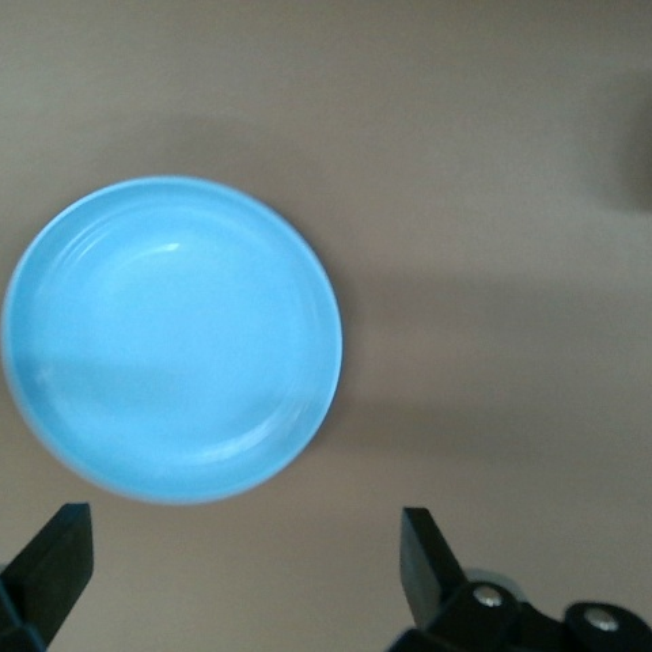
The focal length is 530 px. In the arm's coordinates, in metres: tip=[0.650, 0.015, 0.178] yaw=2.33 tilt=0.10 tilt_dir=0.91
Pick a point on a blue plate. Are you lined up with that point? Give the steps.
Blue plate: at (171, 342)
Where the gripper would land: (261, 364)
Error right in the image ≈ -0.056 m
Error up in the image ≈ 0.016 m
Image right, in the arm's axes = (cos(yaw), sin(yaw)) = (cos(2.33), sin(2.33)) = (-0.688, 0.725)
Image up, in the arm's axes = (-sin(yaw), cos(yaw)) = (-0.725, -0.688)
Move = error right · image right + error up · image up = -0.056 · (-0.688, 0.725) + 0.016 · (-0.725, -0.688) = (0.027, -0.052) m
Target = tip + move = (0.650, 0.015) + (0.027, -0.052) = (0.677, -0.037) m
Length of the move = √(0.027² + (-0.052)²) = 0.059 m
Lined up (within 0.02 m)? 0.059 ≥ 0.02, so no
